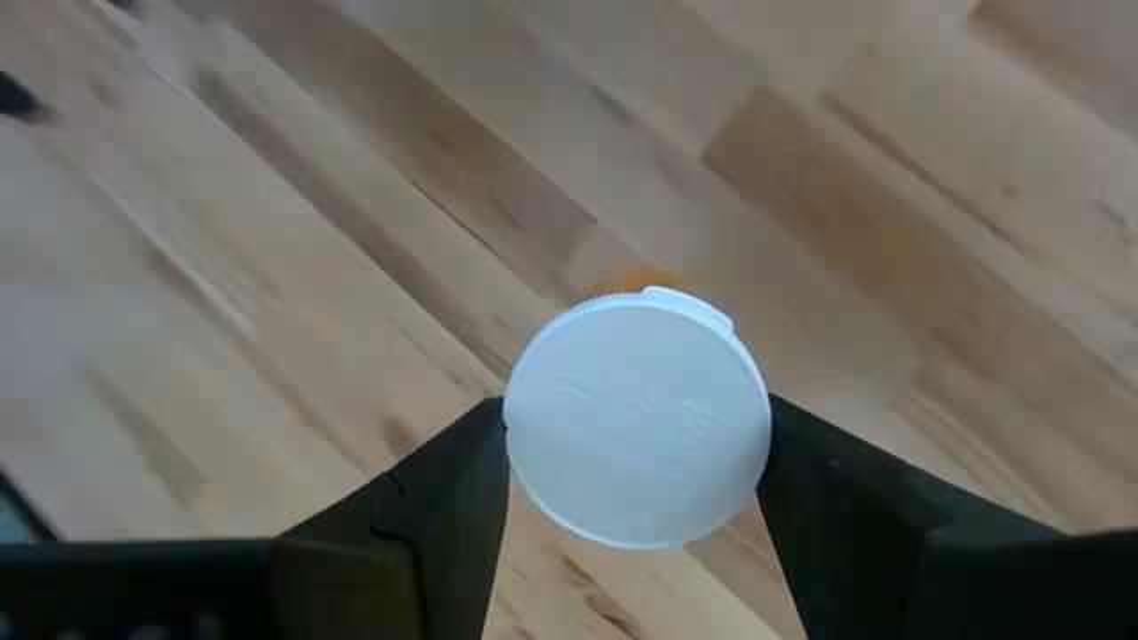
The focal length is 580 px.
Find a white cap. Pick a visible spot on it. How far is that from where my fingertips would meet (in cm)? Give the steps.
Where the fingertips would meet: pixel (635, 418), depth ≈ 10.9 cm
White cap: pixel (637, 406), depth ≈ 9.6 cm
Forward = object depth − fingertip depth = 9.6 − 10.9 = -1.3 cm
Right of the fingertips ≈ -0.1 cm
Down from the fingertips ≈ -0.4 cm
Straight-line distance = √(forward² + right² + down²) = √((-1.3)² + (-0.1)² + (-0.4)²) = 1.4 cm
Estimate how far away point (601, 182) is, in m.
0.24
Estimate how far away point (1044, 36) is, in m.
0.19
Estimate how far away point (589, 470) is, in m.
0.10
